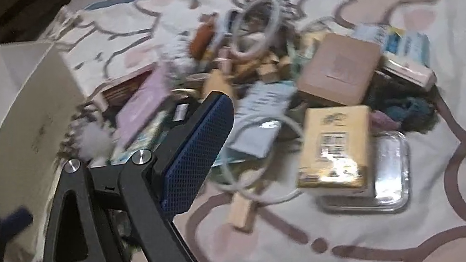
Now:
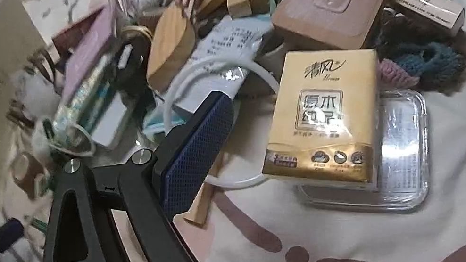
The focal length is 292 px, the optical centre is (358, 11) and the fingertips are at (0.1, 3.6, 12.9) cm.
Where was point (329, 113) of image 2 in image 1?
[339, 147]
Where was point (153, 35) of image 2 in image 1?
[202, 96]
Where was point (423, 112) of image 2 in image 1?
[404, 146]
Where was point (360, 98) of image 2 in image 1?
[359, 137]
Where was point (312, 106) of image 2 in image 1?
[328, 143]
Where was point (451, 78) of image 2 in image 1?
[425, 122]
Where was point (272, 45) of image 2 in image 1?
[296, 103]
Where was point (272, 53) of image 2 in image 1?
[296, 109]
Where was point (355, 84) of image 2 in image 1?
[356, 128]
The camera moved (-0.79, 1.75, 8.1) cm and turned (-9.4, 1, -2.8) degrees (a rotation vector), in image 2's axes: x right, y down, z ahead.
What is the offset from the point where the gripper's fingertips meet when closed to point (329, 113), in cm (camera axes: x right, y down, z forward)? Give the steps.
Same point in image 1: (339, 147)
Lens distortion: too large to triangulate
Depth ~ 13.5 cm
Right of the camera ~ -1.4 cm
Down from the camera ~ 5.0 cm
Offset = (right, down, depth) - fingertips = (-1.4, 5.0, 13.5) - (0.1, 3.6, 12.9) = (-1.5, 1.4, 0.6) cm
Between the fingers? maybe
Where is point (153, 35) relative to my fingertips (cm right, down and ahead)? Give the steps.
Same point in image 1: (202, 96)
Lens distortion: too large to triangulate
Depth ~ 18.3 cm
Right of the camera ~ -15.7 cm
Down from the camera ~ 1.9 cm
Offset = (right, down, depth) - fingertips = (-15.7, 1.9, 18.3) - (0.1, 3.6, 12.9) = (-15.8, -1.7, 5.4) cm
Between the fingers? no
